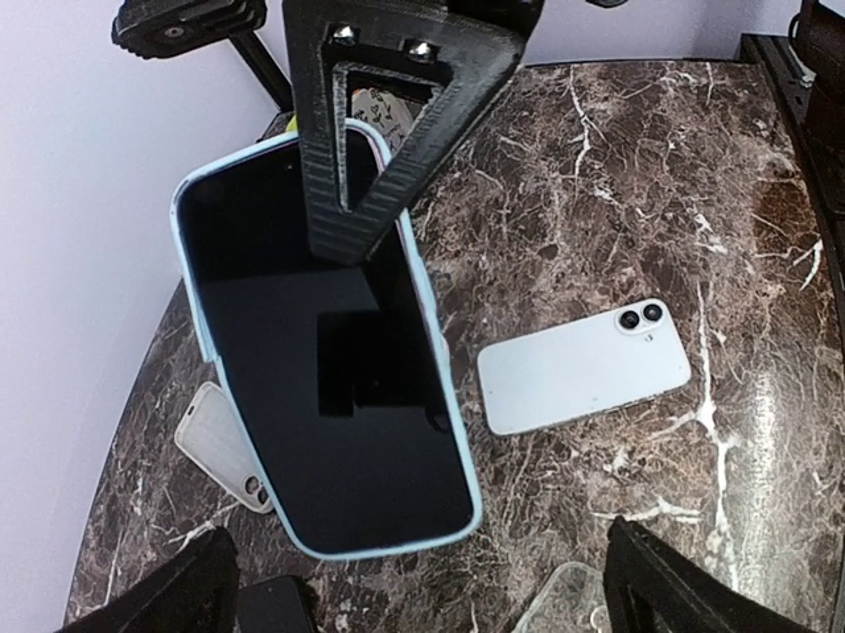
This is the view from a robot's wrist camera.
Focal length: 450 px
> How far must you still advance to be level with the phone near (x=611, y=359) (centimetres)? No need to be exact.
19 cm
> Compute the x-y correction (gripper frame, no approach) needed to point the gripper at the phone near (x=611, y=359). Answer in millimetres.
Right 133 mm, down 56 mm
